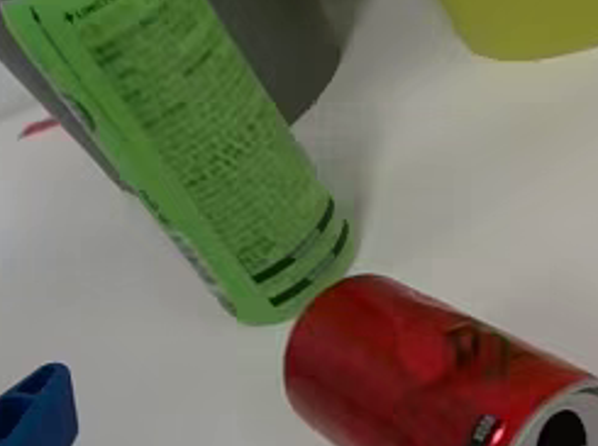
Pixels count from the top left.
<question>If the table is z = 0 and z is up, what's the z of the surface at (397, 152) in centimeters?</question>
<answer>approx. 0.0 centimetres</answer>
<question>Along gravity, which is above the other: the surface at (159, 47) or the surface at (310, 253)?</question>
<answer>the surface at (159, 47)</answer>
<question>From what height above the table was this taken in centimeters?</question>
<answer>approx. 22.3 centimetres</answer>
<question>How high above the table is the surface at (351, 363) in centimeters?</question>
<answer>approx. 5.0 centimetres</answer>
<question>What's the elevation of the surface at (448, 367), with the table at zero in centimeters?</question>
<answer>approx. 5.2 centimetres</answer>
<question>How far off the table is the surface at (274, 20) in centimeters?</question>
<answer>approx. 5.4 centimetres</answer>
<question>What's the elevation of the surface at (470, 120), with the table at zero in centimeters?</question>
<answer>approx. 0.0 centimetres</answer>
